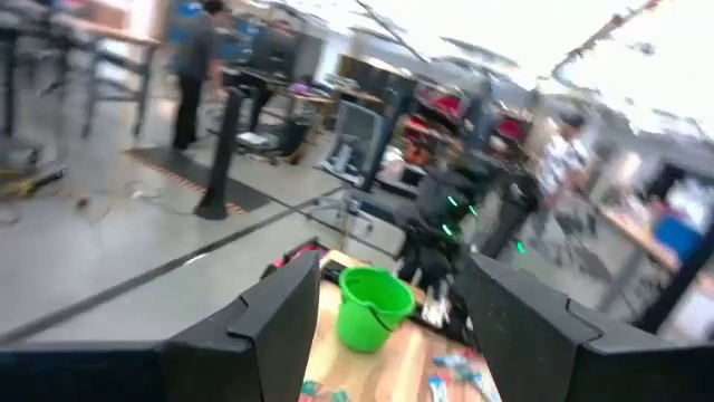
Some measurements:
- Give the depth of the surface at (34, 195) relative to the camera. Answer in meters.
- I'd say 2.35 meters.
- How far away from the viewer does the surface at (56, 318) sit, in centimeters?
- About 159 centimeters from the camera.
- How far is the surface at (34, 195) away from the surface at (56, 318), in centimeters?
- I get 124 centimeters.
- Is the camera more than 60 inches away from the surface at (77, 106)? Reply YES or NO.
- YES.
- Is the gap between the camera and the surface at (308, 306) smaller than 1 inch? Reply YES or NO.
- NO.
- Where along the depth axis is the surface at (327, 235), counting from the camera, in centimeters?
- Around 330 centimeters.
